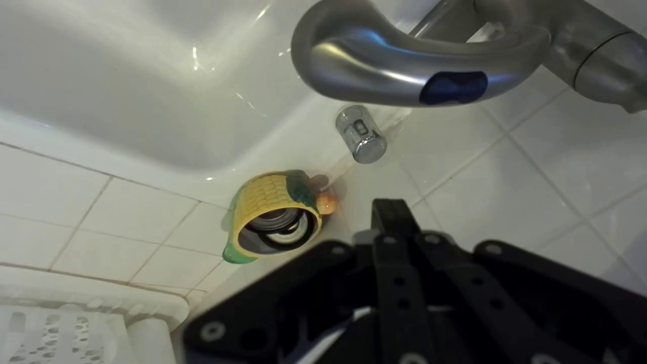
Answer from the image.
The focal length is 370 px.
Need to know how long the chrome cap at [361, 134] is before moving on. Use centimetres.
7.3 centimeters
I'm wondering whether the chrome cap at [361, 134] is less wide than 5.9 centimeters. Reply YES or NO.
YES
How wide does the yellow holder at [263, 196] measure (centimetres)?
13.7 centimeters
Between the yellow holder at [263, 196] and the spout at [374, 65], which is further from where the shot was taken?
The yellow holder
